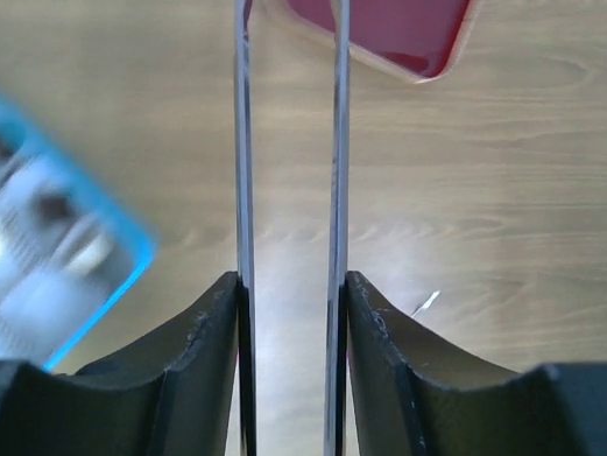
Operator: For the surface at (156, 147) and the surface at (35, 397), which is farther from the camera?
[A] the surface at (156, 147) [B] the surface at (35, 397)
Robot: [A]
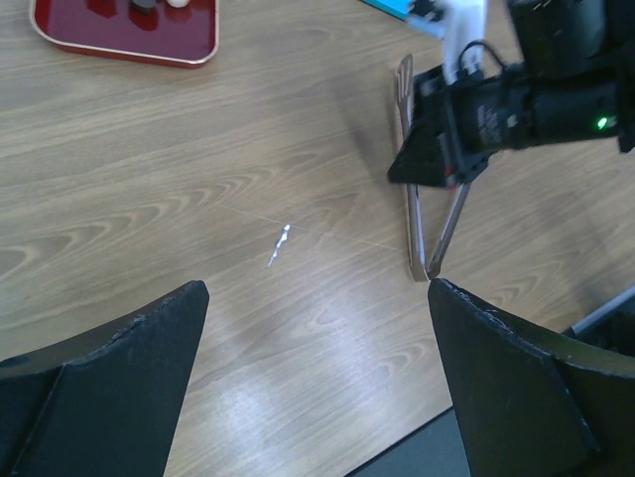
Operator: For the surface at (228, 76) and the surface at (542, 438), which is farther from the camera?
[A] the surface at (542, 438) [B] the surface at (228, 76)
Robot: [B]
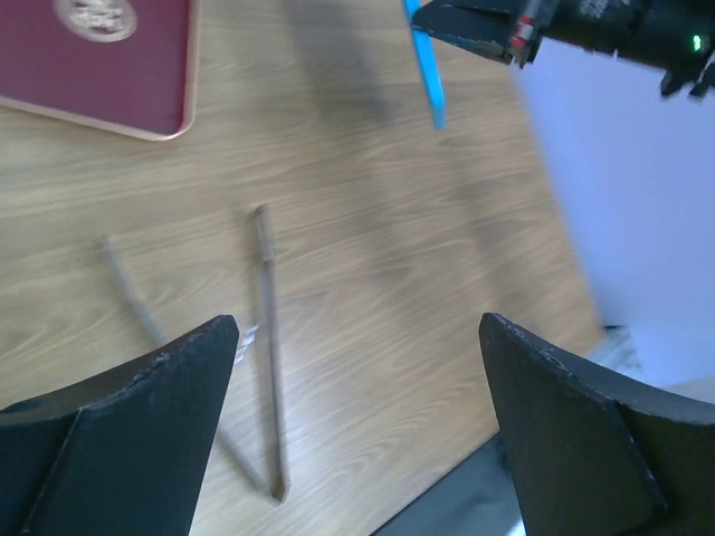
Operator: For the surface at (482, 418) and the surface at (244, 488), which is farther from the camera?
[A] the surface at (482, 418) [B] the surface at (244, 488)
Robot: [A]
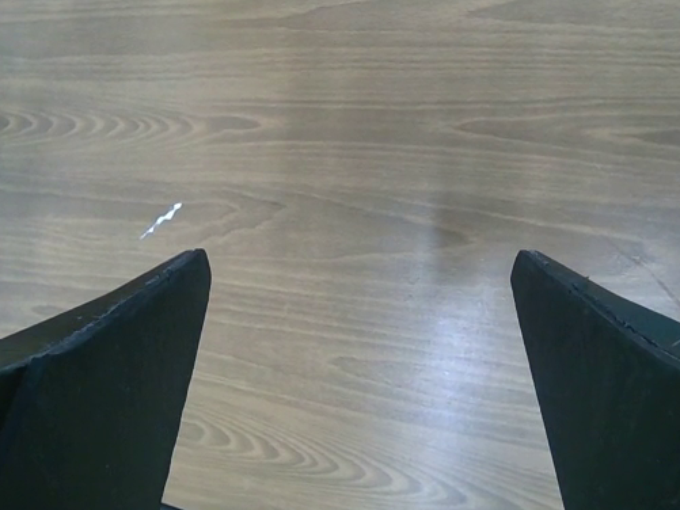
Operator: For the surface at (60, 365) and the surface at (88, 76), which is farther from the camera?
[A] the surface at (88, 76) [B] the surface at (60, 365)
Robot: [A]
